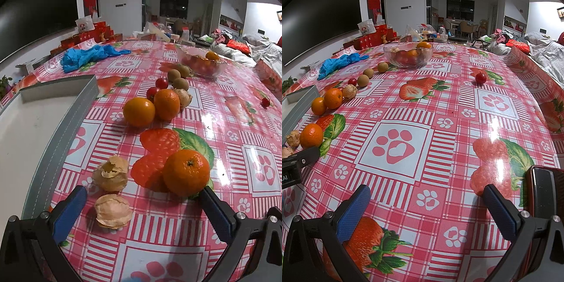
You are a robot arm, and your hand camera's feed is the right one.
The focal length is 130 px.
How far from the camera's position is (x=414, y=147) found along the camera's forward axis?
0.461 feet

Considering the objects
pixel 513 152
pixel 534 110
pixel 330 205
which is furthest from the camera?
pixel 534 110

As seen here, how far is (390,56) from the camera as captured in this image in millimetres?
260

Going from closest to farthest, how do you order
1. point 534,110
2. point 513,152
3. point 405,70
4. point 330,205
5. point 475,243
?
1. point 475,243
2. point 330,205
3. point 513,152
4. point 534,110
5. point 405,70

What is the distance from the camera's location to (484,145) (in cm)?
13.9

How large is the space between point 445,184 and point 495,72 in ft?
1.069

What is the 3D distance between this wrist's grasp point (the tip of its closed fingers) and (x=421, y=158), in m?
0.027

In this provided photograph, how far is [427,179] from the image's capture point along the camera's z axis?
11.8cm

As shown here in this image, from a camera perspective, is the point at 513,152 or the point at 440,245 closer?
the point at 440,245

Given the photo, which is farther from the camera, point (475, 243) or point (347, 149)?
point (347, 149)

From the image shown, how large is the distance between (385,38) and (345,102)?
2.747 metres

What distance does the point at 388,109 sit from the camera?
184 millimetres

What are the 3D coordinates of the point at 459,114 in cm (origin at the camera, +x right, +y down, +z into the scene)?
(4.9, -3.5, 17.2)

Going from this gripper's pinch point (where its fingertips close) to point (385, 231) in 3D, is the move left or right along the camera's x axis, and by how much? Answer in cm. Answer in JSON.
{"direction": "left", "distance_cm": 3.6}

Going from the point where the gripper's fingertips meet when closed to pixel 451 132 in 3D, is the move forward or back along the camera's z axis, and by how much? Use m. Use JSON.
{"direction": "forward", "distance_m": 0.025}

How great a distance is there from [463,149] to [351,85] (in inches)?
8.43

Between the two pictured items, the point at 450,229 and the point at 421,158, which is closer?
the point at 450,229

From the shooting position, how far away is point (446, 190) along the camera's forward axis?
11.1 centimetres

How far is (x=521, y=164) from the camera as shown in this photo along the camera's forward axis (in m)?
0.121

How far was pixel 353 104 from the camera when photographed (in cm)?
20.1

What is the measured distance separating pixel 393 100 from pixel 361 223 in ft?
0.566

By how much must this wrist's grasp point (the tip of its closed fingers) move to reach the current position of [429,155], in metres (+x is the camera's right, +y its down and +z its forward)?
(0.002, -0.029, 0.007)

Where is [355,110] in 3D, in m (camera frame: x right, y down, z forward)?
(-0.107, -0.050, 0.190)

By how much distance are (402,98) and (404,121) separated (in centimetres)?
5.3

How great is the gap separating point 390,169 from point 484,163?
0.309 ft

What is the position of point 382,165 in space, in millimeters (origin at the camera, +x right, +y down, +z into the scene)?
(-40, 24, 128)

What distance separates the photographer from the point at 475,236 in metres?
0.082
